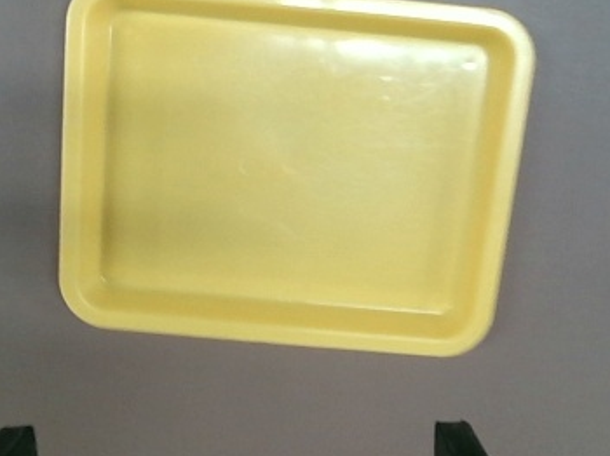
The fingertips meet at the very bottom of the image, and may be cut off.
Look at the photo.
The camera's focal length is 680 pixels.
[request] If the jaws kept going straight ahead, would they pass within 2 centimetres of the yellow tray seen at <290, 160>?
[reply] No.
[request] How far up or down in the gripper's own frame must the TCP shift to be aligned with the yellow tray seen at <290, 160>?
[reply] Up 4.1 centimetres.
